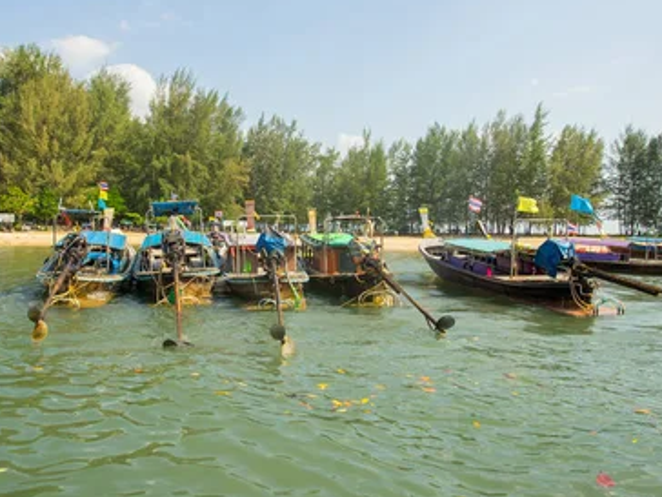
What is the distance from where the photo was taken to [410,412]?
22.7 ft

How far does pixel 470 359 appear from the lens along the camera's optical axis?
1003 centimetres

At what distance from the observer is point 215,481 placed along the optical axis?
473 centimetres

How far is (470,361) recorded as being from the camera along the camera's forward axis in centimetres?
989

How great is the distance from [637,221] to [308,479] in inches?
2616

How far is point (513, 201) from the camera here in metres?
58.2

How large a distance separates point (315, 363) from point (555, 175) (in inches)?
2083

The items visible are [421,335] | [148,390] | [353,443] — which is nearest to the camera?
[353,443]

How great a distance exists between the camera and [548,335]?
42.1 ft

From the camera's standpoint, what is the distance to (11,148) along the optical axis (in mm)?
46966

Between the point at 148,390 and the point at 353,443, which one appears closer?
the point at 353,443

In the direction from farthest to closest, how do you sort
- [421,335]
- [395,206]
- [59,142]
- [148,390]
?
1. [395,206]
2. [59,142]
3. [421,335]
4. [148,390]

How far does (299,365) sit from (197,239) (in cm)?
873

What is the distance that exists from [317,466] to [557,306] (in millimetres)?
13241

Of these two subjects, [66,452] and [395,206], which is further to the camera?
[395,206]

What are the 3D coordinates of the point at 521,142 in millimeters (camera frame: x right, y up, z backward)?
(20344, 11492, -58477)

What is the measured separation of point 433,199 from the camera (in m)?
63.3

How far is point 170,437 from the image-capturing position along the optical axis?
5599 millimetres

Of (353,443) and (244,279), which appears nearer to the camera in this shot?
(353,443)

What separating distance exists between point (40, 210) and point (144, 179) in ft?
36.1

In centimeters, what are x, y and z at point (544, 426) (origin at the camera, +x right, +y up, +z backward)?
(264, -225, -673)

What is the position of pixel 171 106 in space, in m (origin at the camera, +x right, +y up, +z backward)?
(-17.27, 15.27, -52.96)

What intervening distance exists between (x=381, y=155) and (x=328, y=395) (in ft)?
184
